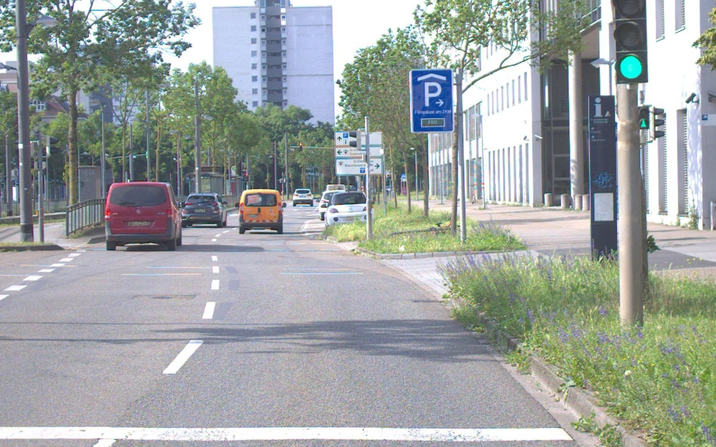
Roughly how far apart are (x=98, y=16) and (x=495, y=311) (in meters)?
42.2

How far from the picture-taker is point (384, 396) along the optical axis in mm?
12084

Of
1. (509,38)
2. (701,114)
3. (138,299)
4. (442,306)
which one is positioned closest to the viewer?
(442,306)

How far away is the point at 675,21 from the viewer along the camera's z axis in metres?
46.9

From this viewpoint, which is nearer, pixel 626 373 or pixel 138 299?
pixel 626 373

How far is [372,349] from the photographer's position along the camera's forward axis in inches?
616

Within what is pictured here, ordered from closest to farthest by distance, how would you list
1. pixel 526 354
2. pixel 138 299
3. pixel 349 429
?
pixel 349 429
pixel 526 354
pixel 138 299

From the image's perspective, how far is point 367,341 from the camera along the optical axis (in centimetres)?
1650

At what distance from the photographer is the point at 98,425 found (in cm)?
1054

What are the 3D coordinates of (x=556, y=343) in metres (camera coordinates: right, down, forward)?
(1.70, 1.02, 13.74)

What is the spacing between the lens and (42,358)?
48.5 ft

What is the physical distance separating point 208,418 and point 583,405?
2615 millimetres

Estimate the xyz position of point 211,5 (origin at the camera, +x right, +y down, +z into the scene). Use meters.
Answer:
(-4.86, -7.19, 53.16)

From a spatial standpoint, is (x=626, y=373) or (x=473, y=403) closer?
(x=626, y=373)

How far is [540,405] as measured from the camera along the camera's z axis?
1164 centimetres

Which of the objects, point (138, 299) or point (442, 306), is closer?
point (442, 306)

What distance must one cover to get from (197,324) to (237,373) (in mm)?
5050

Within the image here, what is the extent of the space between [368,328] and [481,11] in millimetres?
24104

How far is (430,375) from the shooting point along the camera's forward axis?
13360mm

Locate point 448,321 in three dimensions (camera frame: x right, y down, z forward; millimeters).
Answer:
(1068, 1152, 18984)

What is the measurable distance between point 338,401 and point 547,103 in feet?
217

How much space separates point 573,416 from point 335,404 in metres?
1.71

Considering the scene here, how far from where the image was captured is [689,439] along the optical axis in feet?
27.7
